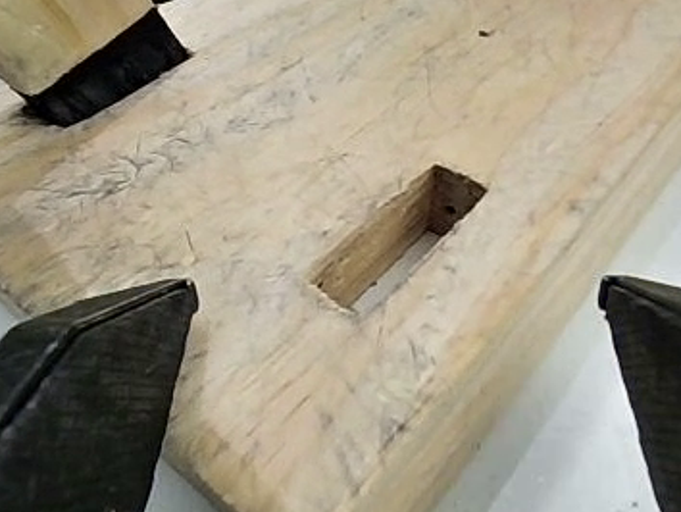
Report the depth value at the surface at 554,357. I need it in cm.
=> 11.6 centimeters
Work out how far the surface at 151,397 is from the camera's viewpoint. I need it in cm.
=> 9.4 centimeters
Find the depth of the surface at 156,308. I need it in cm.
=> 9.7 centimeters
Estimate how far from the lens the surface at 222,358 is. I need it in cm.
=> 9.9 centimeters
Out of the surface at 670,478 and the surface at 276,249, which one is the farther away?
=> the surface at 276,249
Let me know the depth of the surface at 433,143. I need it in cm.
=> 12.4 centimeters
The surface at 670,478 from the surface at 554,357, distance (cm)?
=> 4.4 centimeters
